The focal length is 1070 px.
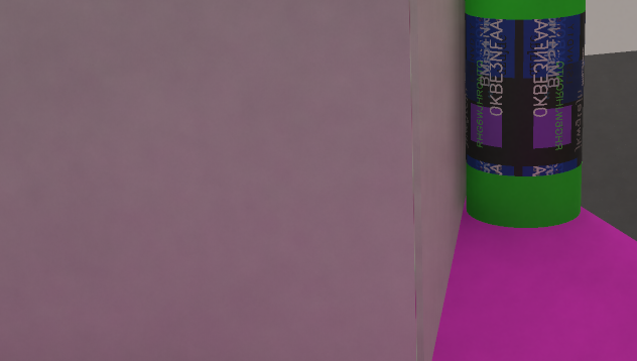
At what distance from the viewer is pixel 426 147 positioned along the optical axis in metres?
0.553

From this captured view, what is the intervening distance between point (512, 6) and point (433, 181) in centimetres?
20.9

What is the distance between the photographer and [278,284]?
55.2 centimetres

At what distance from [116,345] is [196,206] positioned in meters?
0.095

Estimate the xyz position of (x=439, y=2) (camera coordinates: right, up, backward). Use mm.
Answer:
(70, 103, -616)

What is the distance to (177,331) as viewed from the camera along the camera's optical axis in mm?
571

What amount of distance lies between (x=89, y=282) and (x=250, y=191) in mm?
106

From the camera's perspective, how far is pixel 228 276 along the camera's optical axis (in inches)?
21.88

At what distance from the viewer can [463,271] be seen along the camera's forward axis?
0.717 metres

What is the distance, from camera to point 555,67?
2.490 feet

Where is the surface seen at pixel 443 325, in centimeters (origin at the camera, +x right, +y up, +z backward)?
(7.5, -8.6, -63.8)

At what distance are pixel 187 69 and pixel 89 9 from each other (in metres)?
0.057

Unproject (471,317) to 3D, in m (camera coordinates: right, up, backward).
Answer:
(0.092, -0.083, -0.647)

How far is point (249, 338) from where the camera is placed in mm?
564

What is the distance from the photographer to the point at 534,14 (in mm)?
746

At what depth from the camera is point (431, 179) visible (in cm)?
58.2
